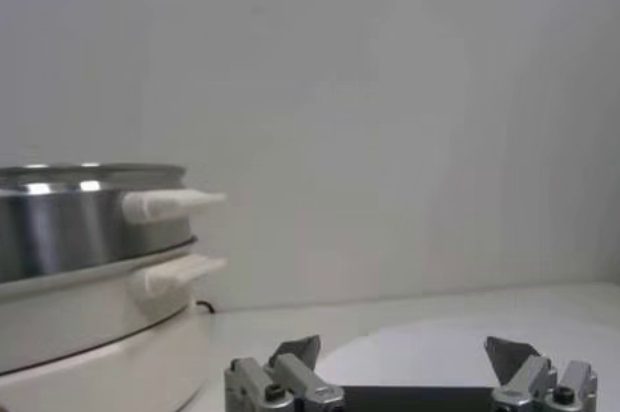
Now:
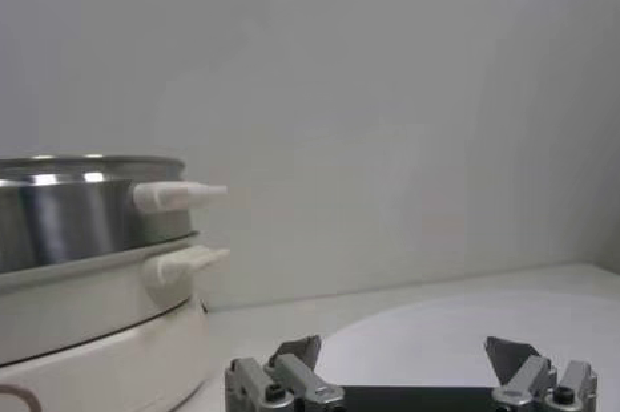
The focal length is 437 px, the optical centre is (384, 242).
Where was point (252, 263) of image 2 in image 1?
[261, 267]
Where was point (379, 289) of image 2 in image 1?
[390, 299]
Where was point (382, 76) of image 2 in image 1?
[401, 80]
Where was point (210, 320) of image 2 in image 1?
[214, 324]
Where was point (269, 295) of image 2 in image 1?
[278, 300]
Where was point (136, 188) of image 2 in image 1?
[125, 197]
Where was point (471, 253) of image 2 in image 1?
[487, 266]
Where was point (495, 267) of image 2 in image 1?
[512, 282]
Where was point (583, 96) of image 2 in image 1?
[614, 105]
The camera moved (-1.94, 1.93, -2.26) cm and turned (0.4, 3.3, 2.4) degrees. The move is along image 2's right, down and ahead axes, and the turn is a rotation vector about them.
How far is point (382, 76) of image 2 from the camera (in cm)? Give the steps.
Match in image 1: (401, 80)
Lens distortion: small
With the camera's turn undone = (401, 80) rotated by (-0.4, -3.3, -2.4) degrees = (369, 83)
Shift in x = 369 - 382 = -13 px
Pixels from centre = 369 - 384 = -15 px
Depth = (focal length * move right - pixels from centre * move ahead) / shift = (437 * (-1.94) - (-15) * (-2.26)) / (-13) = (-847.78 - 33.9) / (-13) = -881.68 / (-13) = 67.8 cm
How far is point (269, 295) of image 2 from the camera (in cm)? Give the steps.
Match in image 1: (278, 300)
Lens distortion: small
With the camera's turn undone = (278, 300) rotated by (-0.4, -3.3, -2.4) degrees = (253, 309)
Shift in x = 253 - 269 = -16 px
Pixels from centre = 253 - 384 = -131 px
Depth = (focal length * move right - pixels from centre * move ahead) / shift = (437 * (-1.94) - (-131) * (-2.26)) / (-16) = (-847.78 - 296.06) / (-16) = -1143.84 / (-16) = 71.5 cm
